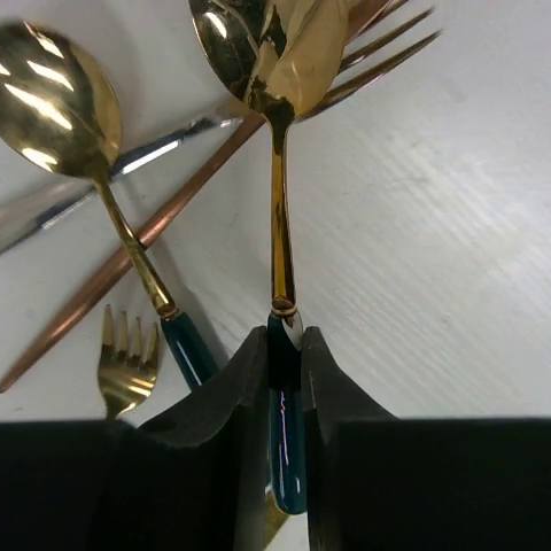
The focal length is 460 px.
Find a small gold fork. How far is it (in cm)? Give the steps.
Position in the image: (127, 378)
Opposite edges: (98, 361), (158, 368)
Size in the image = √((158 - 98)² + (368 - 361)²) = 60 px
Real size ≈ 2.4 cm
Depth = focal length · real size / size in the image = 460 · 2.4 / 60 = 18.4 cm
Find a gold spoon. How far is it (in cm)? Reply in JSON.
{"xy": [273, 51], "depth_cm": 12.0}
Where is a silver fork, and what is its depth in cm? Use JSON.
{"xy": [18, 218], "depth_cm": 16.6}
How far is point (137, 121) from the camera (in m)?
0.155
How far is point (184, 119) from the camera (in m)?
0.154
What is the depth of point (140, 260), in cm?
16.0
